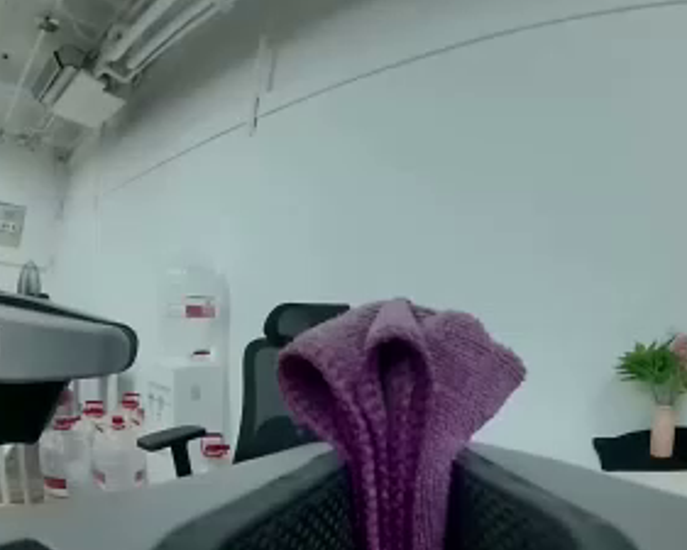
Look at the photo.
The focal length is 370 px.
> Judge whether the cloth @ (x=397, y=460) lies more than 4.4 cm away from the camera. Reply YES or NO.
YES.
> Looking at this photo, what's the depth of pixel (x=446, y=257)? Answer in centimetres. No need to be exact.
120
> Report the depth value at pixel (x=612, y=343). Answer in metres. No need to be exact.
0.85
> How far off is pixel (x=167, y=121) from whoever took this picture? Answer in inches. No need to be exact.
106
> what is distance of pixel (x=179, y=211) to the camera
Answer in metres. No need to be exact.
2.32
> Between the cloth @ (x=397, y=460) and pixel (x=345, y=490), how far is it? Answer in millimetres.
17
